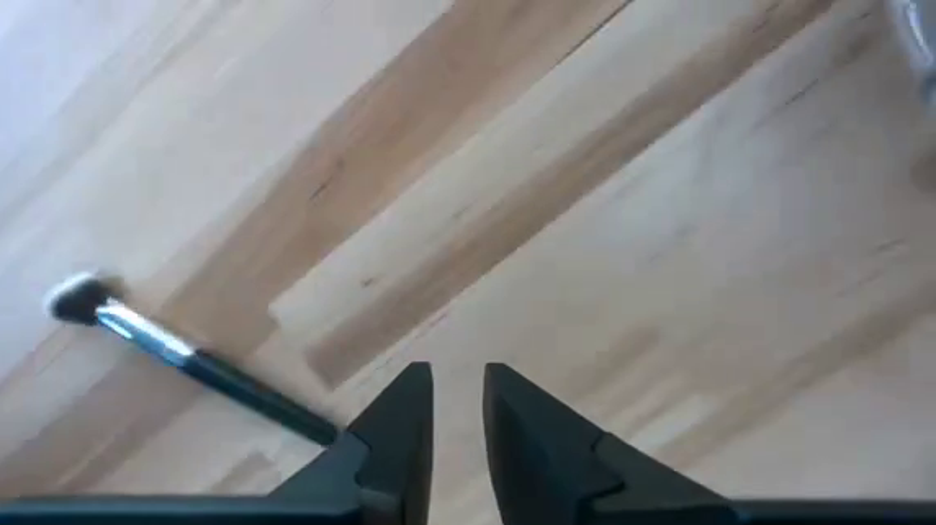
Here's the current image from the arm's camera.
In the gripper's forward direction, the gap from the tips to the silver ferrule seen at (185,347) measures 10.5 centimeters.
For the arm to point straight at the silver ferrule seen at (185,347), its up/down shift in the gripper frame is 3.9 centimeters down.
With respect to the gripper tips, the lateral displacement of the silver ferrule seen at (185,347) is 10.7 centimeters left.
